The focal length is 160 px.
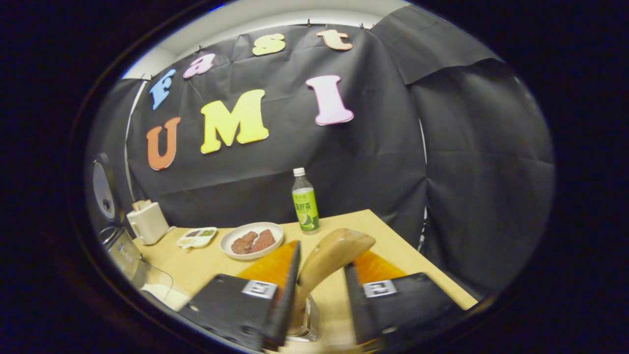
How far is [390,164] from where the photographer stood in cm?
66.5

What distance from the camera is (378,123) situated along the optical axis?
63.9 centimetres

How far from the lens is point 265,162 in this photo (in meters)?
0.649

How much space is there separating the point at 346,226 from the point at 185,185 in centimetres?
77.9

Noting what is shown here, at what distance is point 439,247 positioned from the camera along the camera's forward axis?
1.901ft

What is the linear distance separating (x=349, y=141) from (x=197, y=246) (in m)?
0.747

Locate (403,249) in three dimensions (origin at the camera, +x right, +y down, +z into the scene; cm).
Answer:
(19.1, 17.3, 27.9)

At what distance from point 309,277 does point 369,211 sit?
1.585 feet

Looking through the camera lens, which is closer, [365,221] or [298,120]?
[365,221]

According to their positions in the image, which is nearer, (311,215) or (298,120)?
(311,215)

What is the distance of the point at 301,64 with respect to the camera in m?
0.603

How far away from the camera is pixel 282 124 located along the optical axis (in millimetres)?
638

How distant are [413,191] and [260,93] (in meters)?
0.936

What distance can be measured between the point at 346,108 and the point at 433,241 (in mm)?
905

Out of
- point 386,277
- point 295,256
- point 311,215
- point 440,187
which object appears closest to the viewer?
point 386,277

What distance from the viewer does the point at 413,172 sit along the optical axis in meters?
0.672

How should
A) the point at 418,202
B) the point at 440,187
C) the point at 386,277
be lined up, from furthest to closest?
the point at 418,202
the point at 440,187
the point at 386,277

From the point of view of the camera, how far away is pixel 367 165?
2.180 ft

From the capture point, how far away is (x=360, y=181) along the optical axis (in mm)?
674

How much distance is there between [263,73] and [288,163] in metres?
0.569

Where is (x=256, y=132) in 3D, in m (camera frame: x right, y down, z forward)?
(-0.266, -0.240, 0.638)

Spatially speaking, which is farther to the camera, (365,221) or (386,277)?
(365,221)

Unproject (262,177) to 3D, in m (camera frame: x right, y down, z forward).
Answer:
(-0.234, -0.014, 0.653)
